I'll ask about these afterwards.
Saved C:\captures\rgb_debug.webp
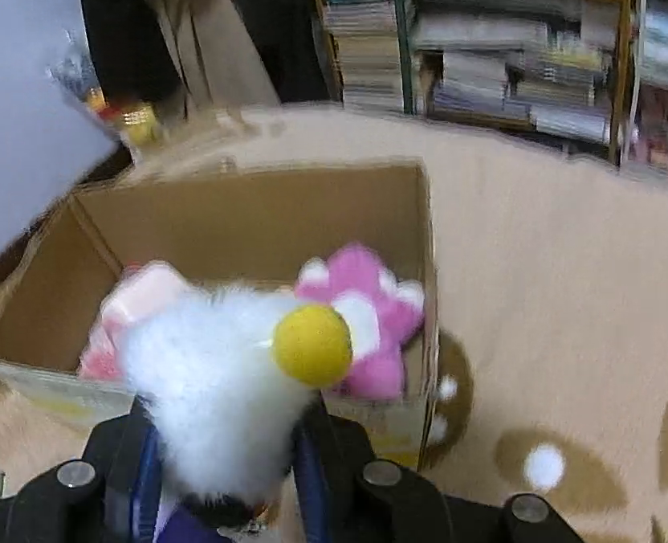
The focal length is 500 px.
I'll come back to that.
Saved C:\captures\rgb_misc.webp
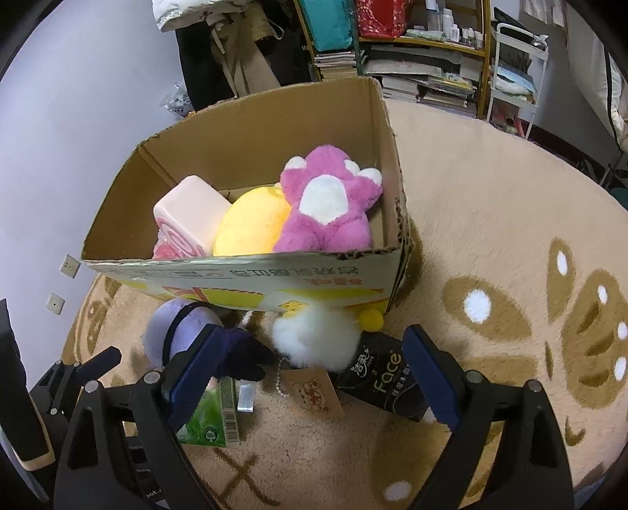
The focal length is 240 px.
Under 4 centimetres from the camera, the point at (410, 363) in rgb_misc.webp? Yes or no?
no

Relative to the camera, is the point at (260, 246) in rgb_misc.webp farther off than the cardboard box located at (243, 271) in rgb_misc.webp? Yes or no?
yes

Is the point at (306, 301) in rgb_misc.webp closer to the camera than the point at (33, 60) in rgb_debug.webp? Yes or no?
yes

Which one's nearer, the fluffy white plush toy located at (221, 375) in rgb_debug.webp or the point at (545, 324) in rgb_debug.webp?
the fluffy white plush toy located at (221, 375) in rgb_debug.webp

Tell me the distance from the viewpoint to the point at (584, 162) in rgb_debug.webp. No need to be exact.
44 centimetres

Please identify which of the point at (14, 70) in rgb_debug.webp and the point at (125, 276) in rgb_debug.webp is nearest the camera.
the point at (125, 276) in rgb_debug.webp

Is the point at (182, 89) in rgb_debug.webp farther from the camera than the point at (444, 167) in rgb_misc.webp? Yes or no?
yes

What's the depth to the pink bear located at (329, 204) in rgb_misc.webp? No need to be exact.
16 centimetres

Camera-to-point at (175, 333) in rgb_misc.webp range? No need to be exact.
15 centimetres

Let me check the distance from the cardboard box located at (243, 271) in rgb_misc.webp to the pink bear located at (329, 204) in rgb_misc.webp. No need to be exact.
8 centimetres

